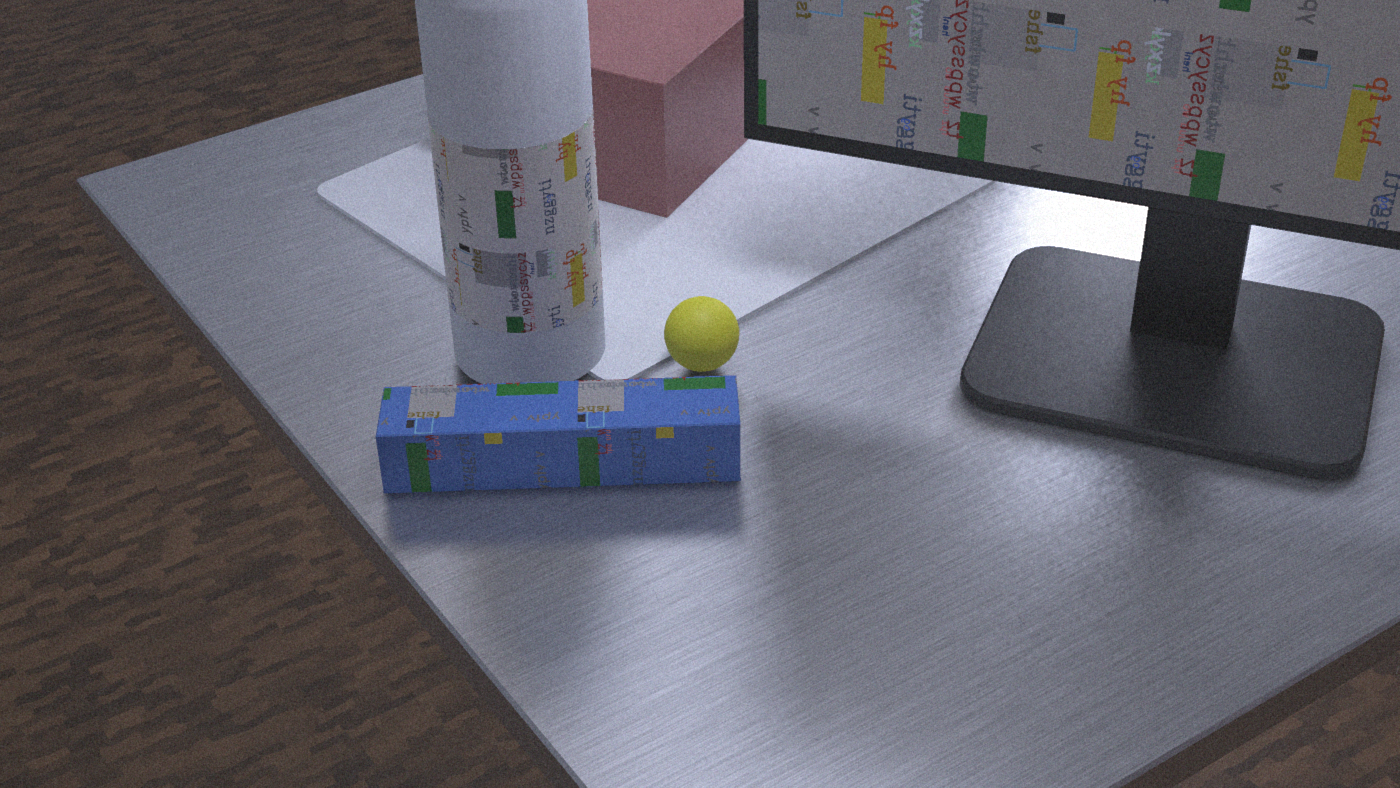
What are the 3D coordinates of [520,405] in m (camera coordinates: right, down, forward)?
(-0.094, 0.006, 1.005)

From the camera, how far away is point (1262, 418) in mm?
1035

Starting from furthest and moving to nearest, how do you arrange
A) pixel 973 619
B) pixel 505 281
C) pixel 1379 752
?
1. pixel 1379 752
2. pixel 505 281
3. pixel 973 619

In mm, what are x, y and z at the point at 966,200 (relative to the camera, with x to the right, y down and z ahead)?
(173, -126, 1243)

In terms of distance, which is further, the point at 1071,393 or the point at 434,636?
the point at 1071,393

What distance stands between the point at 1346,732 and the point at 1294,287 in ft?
2.866

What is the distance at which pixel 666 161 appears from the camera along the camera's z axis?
3.938 ft

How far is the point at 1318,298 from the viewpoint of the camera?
3.698 ft

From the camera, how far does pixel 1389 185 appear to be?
98.4 cm

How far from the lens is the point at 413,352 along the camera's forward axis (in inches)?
43.85

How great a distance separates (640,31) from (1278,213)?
0.428m

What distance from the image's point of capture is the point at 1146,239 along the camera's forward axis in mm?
1064

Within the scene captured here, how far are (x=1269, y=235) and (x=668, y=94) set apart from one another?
0.388m

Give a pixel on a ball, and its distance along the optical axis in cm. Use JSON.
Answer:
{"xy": [701, 333], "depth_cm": 106.0}

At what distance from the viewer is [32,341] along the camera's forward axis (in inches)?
96.90

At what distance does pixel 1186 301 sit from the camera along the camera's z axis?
1.078m

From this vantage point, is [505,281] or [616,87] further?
[616,87]

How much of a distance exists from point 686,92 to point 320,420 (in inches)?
12.53
